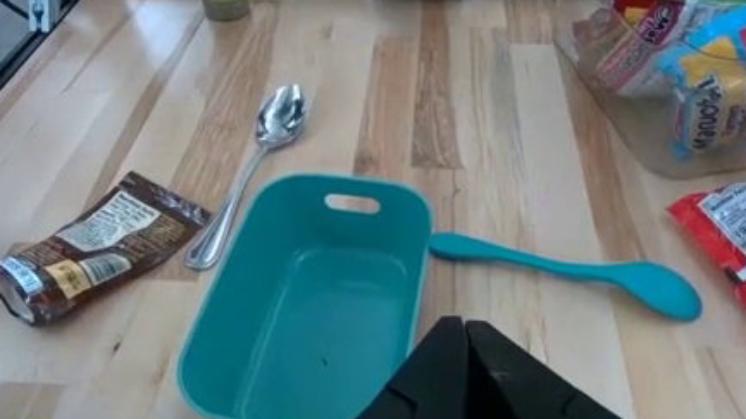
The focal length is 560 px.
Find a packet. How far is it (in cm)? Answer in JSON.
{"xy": [140, 225], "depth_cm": 38.4}
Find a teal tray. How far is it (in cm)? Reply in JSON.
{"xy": [300, 342], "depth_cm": 32.5}
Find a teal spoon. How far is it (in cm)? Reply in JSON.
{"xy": [648, 280], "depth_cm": 34.8}
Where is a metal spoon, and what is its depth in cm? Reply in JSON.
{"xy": [281, 118], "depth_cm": 44.3}
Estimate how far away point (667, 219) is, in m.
0.40
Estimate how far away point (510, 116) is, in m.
0.47
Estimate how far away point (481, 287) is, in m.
0.36
